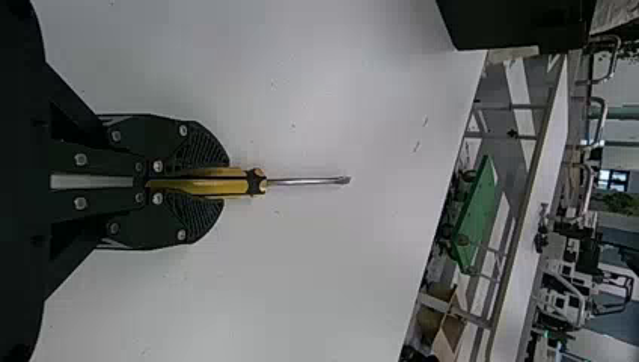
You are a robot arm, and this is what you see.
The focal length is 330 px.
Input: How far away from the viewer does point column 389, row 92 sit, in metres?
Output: 0.329
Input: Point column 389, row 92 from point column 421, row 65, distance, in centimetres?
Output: 7.1
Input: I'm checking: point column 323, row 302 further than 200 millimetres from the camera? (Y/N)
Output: Y.
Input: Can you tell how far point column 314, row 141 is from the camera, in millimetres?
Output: 262
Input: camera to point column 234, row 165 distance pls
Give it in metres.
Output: 0.211
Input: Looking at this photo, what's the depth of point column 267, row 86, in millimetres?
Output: 221
